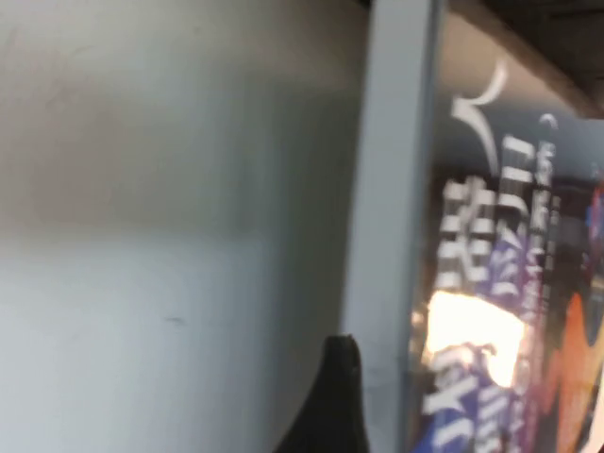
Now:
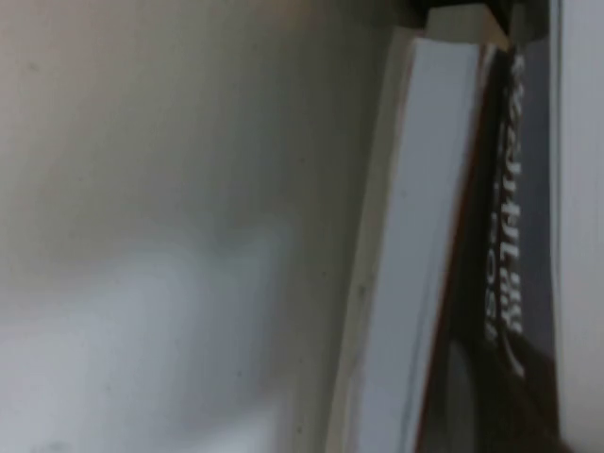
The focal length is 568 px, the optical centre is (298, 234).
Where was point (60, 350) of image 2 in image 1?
[176, 287]
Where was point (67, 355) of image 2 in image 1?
[180, 291]
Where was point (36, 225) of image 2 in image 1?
[162, 198]
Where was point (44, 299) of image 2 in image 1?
[166, 249]
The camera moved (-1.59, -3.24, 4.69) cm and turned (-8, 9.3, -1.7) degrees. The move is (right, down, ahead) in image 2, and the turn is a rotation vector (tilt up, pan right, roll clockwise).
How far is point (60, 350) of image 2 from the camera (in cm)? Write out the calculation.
Match in image 1: (176, 287)
Lens distortion: small
Without the rotation = (176, 287) rotated by (8, -9.3, 1.7) degrees = (75, 203)
Disparity in y = 203 - 350 = -147 px
Pixels from centre = 203 - 234 = -31 px
Depth = (focal length * move down - pixels from centre * move ahead) / disparity = (568 * (-3.24) - (-31) * 4.69) / (-147) = (-1840.32 - (-145.39)) / (-147) = -1694.93 / (-147) = 11.5 cm
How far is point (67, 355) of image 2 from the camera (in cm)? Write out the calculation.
Match in image 1: (180, 291)
Lens distortion: small
Without the rotation = (180, 291) rotated by (8, -9.3, 1.7) degrees = (80, 207)
Disparity in y = 207 - 355 = -148 px
Pixels from centre = 207 - 234 = -27 px
Depth = (focal length * move down - pixels from centre * move ahead) / disparity = (568 * (-3.24) - (-27) * 4.69) / (-148) = (-1840.32 - (-126.63)) / (-148) = -1713.69 / (-148) = 11.6 cm
